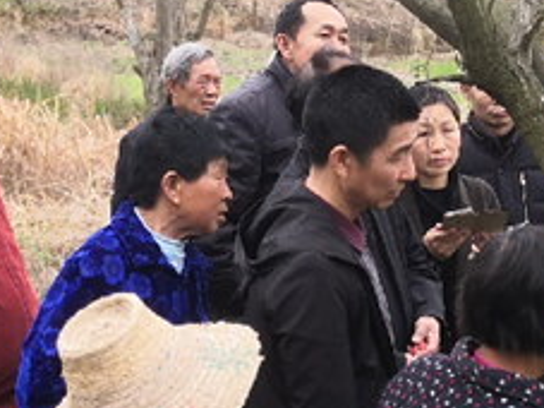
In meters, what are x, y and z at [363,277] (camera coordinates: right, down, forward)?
(0.20, 0.16, 2.76)

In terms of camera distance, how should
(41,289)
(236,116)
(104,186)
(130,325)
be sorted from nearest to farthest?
(130,325)
(236,116)
(41,289)
(104,186)

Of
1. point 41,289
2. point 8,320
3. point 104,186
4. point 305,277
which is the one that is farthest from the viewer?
point 104,186

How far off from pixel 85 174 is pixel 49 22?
1641 centimetres

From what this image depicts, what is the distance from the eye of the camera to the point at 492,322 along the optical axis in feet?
7.29

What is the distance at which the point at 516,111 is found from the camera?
105 inches

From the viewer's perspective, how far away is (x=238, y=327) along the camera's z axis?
8.11 ft

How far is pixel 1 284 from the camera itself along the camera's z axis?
129 inches

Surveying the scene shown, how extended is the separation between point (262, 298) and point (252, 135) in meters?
1.80

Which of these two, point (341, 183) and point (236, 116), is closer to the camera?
point (341, 183)

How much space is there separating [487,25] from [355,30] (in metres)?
20.7

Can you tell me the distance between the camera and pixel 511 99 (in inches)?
105

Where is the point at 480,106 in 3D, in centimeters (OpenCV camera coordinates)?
(80, -37, 480)

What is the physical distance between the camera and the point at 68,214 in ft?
29.1

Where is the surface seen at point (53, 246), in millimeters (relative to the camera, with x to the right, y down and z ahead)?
(-1438, 276, 8129)

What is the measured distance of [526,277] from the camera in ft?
7.17

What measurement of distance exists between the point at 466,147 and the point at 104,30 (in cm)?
2105

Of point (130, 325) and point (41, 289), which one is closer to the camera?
point (130, 325)

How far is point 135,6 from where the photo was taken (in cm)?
2584

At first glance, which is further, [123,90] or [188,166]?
[123,90]

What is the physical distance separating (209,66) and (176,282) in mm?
2048

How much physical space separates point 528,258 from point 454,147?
207 centimetres

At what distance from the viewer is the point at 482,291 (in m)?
2.22
